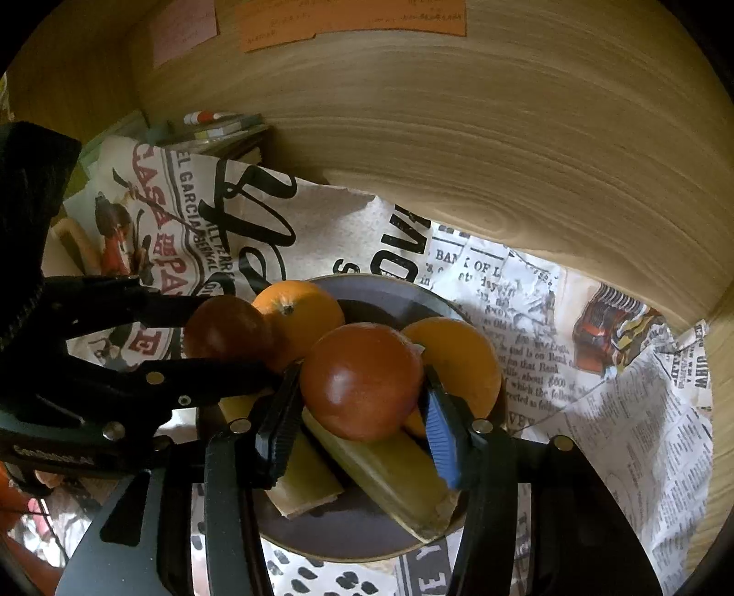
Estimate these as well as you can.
- Find any oranges. Give the pixel, then the depth in cm. If something is missing from the image, reply "can't see it".
- (298, 316), 16 cm
- Does the point at (406, 454) appear deeper in the image than the point at (480, 108)?
- nope
- Can you tell if the point at (445, 135) is closer to the camera than the plate near (367, 545)? If something is missing from the image, reply "can't see it".
- nope
